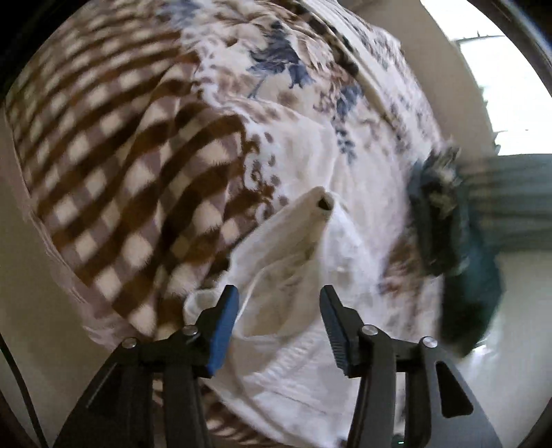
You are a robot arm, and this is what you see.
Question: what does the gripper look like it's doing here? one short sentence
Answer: It seems to be picking up or arranging a crumpled pale cloth.

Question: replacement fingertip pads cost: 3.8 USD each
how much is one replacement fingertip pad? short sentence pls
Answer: One replacement fingertip pad costs 3.8 USD.

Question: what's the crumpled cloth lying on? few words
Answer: A patterned fabric cover

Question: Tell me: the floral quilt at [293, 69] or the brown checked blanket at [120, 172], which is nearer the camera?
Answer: the brown checked blanket

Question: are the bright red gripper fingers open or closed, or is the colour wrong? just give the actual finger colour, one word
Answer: Black

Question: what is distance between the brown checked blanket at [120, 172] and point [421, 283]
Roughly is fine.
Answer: 0.67 metres

